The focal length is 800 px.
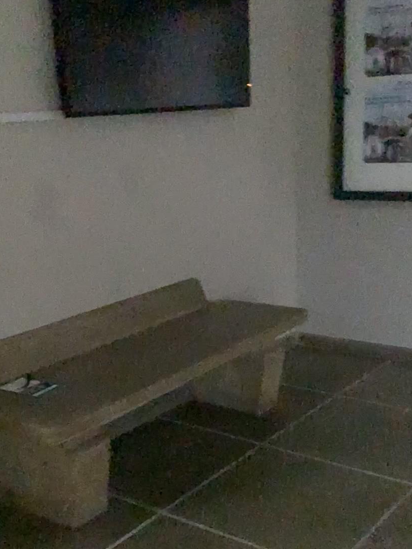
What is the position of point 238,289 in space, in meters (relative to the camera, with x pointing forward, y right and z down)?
(4.30, 0.17, 0.08)

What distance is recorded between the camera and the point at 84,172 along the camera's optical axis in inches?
129

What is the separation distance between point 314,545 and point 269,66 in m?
2.59

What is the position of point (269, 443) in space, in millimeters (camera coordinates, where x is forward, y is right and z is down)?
(3424, 272, 729)

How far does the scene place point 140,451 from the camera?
3369mm

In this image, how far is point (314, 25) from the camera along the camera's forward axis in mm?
4434

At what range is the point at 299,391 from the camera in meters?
3.99

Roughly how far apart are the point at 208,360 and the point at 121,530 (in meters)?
0.79

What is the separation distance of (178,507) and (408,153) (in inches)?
90.3

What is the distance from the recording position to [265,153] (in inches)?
170

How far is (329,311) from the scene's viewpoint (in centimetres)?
471

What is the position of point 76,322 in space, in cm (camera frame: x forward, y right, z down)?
(329, -54, 20)

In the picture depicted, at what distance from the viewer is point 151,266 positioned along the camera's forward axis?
12.1 ft

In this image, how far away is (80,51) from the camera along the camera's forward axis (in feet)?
10.2

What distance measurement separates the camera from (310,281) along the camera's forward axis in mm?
4718
